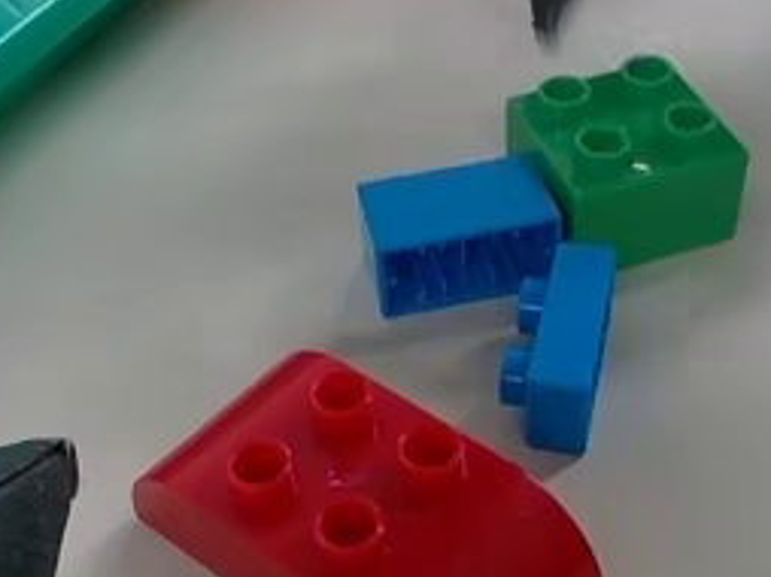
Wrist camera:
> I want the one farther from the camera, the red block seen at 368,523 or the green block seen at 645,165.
The farther one is the green block.
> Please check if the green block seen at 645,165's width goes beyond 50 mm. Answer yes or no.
No.
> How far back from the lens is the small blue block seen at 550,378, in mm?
Depth: 175 mm.
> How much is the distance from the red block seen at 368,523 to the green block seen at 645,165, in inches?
Somewhere around 3.3 in.
